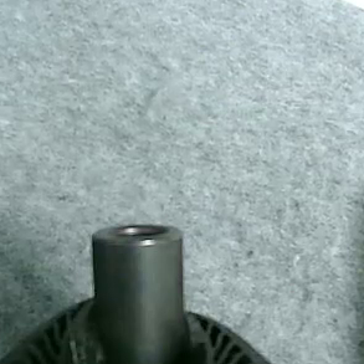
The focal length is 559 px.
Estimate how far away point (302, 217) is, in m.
0.248
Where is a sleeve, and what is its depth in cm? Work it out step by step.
Location: (137, 278)
Edge pixels: (95, 322), (185, 316)
Size in pixels = √((185 - 95)² + (322 - 316)²) = 90 px
Real size ≈ 1.9 cm
Depth = focal length × real size / size in pixels = 559 × 1.9 / 90 = 11.8 cm
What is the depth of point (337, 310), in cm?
22.1
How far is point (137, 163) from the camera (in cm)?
24.2
